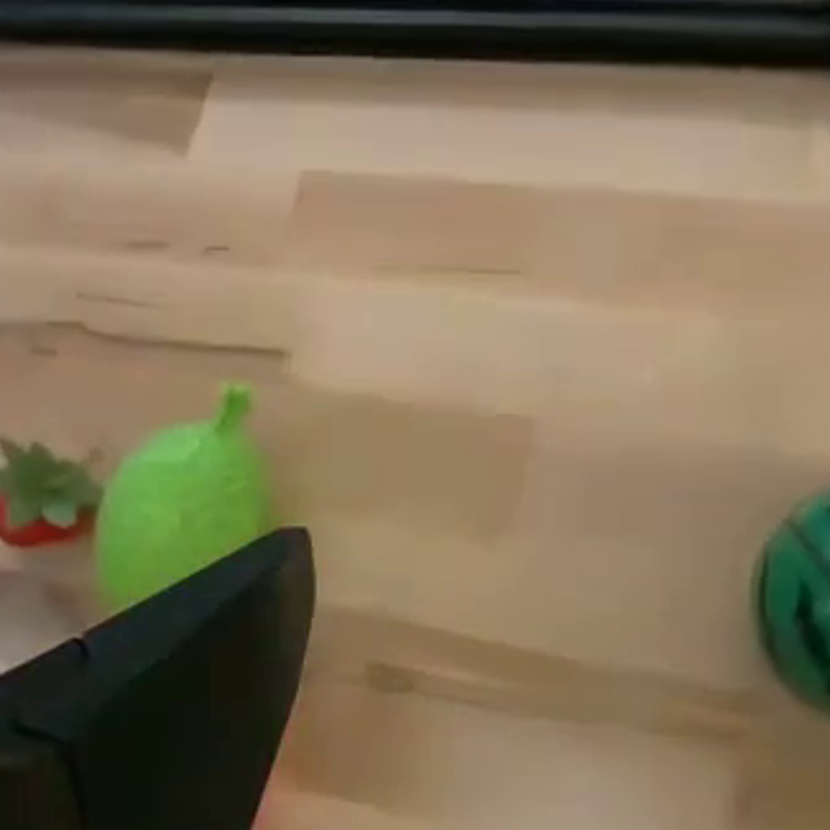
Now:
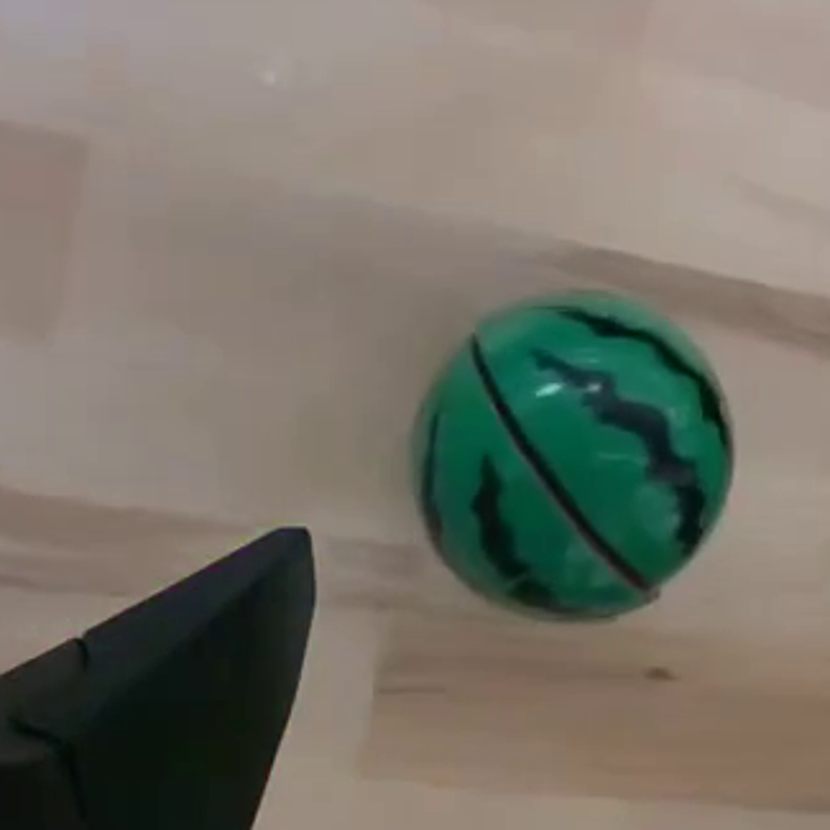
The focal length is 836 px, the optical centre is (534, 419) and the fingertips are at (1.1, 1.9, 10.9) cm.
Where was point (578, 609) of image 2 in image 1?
out of view
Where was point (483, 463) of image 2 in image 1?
[800, 584]
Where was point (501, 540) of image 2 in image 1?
[816, 638]
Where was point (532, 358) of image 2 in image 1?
out of view
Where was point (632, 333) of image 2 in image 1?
out of view
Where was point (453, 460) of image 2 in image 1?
[780, 589]
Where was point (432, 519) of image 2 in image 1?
[769, 647]
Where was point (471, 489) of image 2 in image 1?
[792, 602]
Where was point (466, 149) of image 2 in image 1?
[781, 402]
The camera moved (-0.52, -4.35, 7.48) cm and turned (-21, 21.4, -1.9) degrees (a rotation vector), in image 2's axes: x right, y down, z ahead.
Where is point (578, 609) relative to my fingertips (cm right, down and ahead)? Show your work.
In image 1: out of view, so can't triangulate
Depth ≈ 14.7 cm
Right of the camera = (x − centre x) × depth / focal length = (578 − 534) × 14.7 / 836 = 0.8 cm
Down from the camera = (y − centre y) × depth / focal length = (609 − 419) × 14.7 / 836 = 3.3 cm
Offset = (right, down, depth) − fingertips = (0.8, 3.3, 14.7) − (1.1, 1.9, 10.9) = (-0.3, 1.4, 3.8) cm
Between the fingers? no
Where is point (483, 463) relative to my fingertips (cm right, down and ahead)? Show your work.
In image 1: (800, 584)
Lens distortion: small
Without the rotation = (800, 584) rotated by (21, -21.4, 1.9) degrees = (475, 273)
Shift in y = 273 − 463 = -190 px
Pixels from centre = 273 − 419 = -146 px
Depth = (focal length × move down − pixels from centre × move ahead) / shift = (836 × (-4.35) − (-146) × 7.48) / (-190) = (-3636.6 − (-1092.08)) / (-190) = -2544.52 / (-190) = 13.4 cm
Right of the camera = (x − centre x) × depth / focal length = (483 − 534) × 13.4 / 836 = -0.8 cm
Down from the camera = (y − centre y) × depth / focal length = (463 − 419) × 13.4 / 836 = 0.7 cm
Offset = (right, down, depth) − fingertips = (-0.8, 0.7, 13.4) − (1.1, 1.9, 10.9) = (-1.9, -1.2, 2.5) cm
Between the fingers? no
